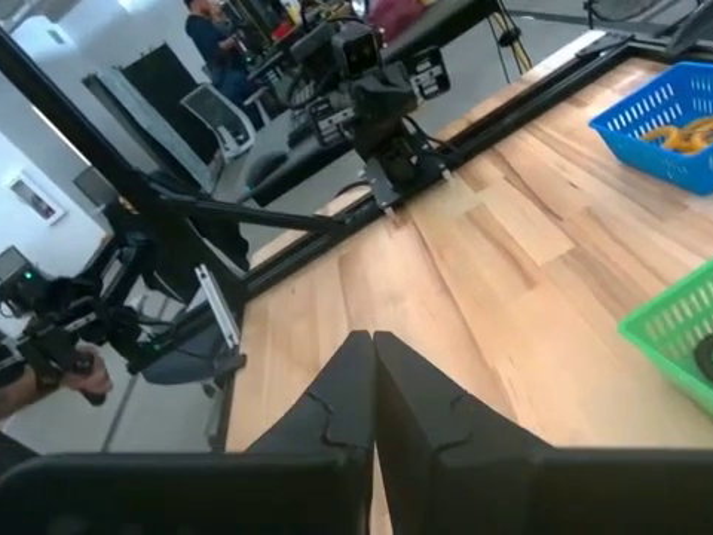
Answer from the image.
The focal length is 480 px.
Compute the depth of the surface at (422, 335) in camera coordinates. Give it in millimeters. 543mm
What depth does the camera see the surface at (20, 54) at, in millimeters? 623mm
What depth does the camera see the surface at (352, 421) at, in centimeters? 6.5cm
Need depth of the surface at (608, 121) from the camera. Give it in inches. 21.9in
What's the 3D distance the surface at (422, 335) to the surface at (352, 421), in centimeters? 48.6cm
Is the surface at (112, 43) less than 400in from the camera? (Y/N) Y
